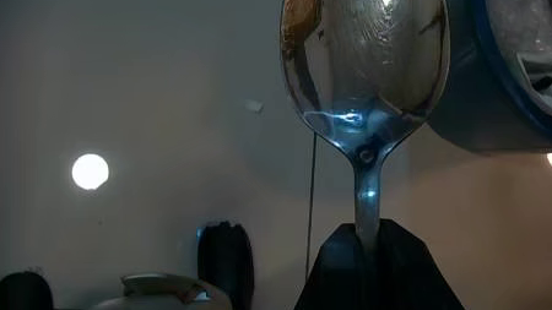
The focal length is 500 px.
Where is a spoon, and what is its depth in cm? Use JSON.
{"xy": [366, 15], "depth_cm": 11.7}
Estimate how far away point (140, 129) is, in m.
0.615
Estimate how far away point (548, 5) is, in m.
0.382
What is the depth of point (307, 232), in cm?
63.1
